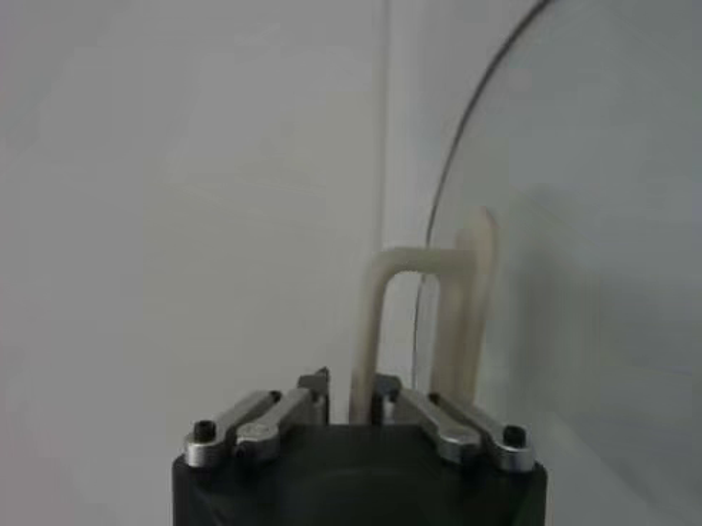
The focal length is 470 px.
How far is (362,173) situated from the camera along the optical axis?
51.1 cm

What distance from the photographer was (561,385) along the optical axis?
0.18 meters

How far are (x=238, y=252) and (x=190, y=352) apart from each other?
0.13m

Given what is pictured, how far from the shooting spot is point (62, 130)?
1.534 feet

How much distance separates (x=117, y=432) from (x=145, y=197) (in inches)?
11.34

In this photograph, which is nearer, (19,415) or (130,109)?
(130,109)

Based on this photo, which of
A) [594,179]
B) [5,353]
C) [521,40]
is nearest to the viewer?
[594,179]

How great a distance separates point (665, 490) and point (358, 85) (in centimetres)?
44.1

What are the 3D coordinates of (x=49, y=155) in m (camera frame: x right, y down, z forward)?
(-0.314, -0.112, 0.472)

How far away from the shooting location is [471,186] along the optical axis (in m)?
0.26

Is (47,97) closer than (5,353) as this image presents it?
Yes

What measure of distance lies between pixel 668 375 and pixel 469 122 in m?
0.17

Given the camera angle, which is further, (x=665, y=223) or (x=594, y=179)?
(x=594, y=179)

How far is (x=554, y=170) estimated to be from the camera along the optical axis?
0.603ft

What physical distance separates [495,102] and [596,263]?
0.359ft

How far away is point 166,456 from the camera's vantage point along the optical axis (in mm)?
567

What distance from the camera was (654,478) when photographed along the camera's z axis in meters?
0.14

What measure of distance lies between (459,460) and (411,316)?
0.830 ft

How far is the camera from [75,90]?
0.46 m

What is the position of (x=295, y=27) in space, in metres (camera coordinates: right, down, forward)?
(-0.057, -0.236, 0.470)

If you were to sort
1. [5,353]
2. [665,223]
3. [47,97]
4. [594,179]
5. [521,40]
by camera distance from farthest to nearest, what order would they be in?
[5,353] > [47,97] > [521,40] > [594,179] > [665,223]

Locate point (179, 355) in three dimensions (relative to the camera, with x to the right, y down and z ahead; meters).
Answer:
(-0.201, 0.108, 0.538)

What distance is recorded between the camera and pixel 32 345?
51.5cm
